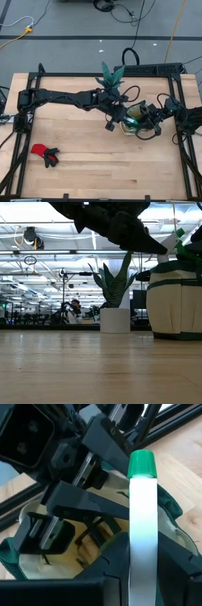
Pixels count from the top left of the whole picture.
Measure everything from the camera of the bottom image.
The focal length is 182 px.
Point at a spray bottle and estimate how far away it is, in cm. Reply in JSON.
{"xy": [142, 516], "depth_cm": 8.8}
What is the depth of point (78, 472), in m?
0.159
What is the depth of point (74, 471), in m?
0.157
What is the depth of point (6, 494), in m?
0.463
